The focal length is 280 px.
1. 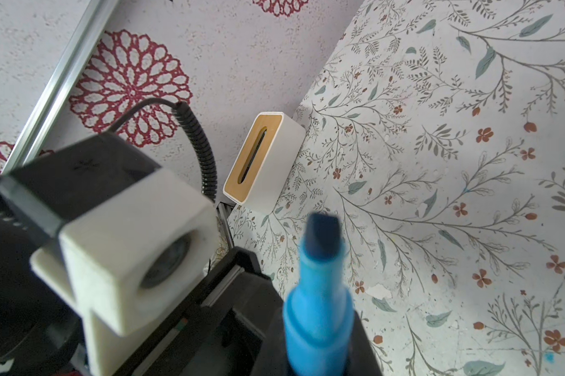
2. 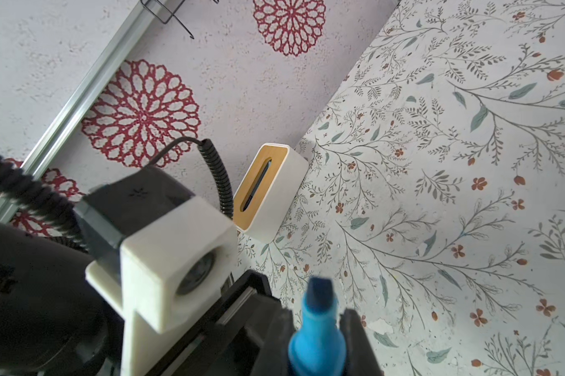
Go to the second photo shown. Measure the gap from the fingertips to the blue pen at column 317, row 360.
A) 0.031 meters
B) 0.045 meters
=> A
